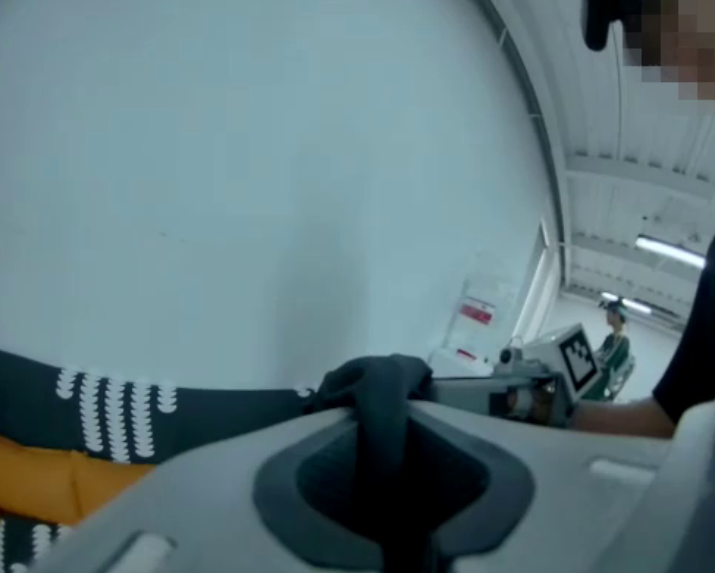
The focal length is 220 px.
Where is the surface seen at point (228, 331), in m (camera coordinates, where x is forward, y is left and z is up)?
(0.525, 0.332, -0.112)

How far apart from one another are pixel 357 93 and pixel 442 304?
3.152ft

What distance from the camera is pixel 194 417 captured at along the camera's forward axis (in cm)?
45.2

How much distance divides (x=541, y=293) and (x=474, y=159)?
360.9 cm

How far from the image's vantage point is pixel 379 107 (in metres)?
0.597

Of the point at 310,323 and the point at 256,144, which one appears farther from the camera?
the point at 310,323

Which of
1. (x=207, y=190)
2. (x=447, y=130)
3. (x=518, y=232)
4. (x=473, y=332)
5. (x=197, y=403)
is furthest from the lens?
(x=518, y=232)

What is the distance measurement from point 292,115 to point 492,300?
110.6cm

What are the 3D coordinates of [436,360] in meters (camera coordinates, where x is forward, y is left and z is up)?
(1.100, -0.421, -0.397)

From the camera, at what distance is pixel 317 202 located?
583 mm

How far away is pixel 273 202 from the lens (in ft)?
1.701

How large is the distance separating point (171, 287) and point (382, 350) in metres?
0.750

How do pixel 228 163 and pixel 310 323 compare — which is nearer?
pixel 228 163

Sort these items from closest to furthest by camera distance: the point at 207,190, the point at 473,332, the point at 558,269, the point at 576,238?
the point at 207,190 < the point at 473,332 < the point at 576,238 < the point at 558,269

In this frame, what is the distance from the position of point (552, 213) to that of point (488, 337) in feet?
8.695

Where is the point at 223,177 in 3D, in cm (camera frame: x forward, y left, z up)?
(43.7, 30.1, 24.6)

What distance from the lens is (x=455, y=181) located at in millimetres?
897

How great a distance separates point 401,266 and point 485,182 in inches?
29.78

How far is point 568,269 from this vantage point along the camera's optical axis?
375.5 cm

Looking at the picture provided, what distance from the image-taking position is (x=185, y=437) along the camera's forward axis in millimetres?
423

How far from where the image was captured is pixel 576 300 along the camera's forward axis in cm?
412.5

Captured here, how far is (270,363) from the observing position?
614 mm

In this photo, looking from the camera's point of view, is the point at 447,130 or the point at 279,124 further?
the point at 447,130
